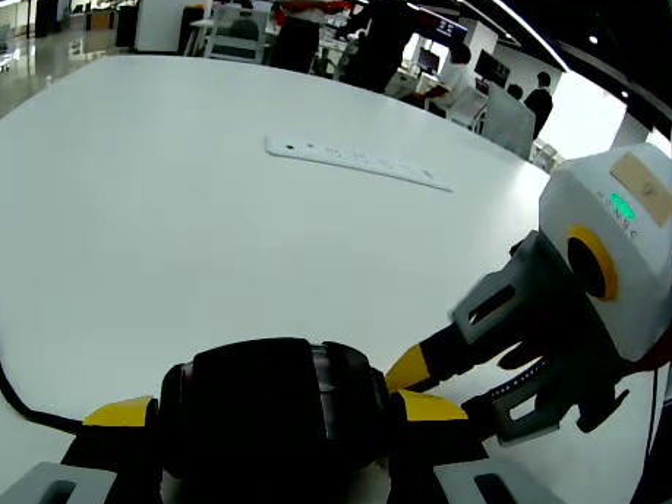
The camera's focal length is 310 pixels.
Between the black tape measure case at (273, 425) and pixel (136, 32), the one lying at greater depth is pixel (136, 32).
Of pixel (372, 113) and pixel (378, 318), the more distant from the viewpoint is pixel (372, 113).
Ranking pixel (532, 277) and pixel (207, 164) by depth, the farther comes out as pixel (207, 164).
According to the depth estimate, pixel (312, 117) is nineteen inches from the camera.
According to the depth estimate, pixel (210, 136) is thirteen inches from the camera.
